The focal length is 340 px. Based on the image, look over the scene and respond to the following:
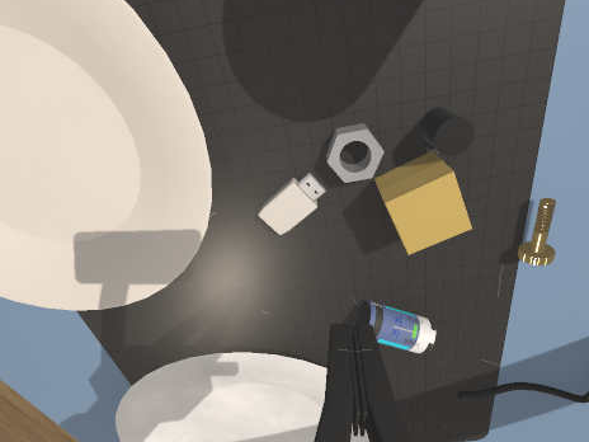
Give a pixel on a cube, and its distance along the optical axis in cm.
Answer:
(424, 202), 16.3 cm

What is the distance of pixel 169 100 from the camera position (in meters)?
0.17

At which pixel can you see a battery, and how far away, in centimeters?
(397, 327), 21.8 centimeters

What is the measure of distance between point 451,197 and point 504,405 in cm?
25.1

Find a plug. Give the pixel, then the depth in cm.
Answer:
[291, 203], 19.6 cm

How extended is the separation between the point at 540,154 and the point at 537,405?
0.25m

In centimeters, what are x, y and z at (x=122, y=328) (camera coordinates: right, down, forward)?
(-13.0, 8.2, 26.0)

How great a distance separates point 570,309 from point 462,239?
0.11 metres

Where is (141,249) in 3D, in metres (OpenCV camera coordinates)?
(-0.092, 0.018, 0.212)

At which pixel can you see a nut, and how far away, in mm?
(361, 167), 184 mm

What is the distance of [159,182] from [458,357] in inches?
10.03

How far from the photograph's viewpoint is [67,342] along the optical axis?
0.27 m

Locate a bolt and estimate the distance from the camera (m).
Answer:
[538,247], 0.195 m

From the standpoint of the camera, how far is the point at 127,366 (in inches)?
11.06

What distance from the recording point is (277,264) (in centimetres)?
22.6

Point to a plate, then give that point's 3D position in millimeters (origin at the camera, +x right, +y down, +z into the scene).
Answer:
[46,131], at (-128, -45, 189)

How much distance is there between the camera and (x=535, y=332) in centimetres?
24.5

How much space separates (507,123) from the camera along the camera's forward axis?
177 millimetres

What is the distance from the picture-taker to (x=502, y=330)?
245 mm

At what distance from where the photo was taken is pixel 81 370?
0.939 ft
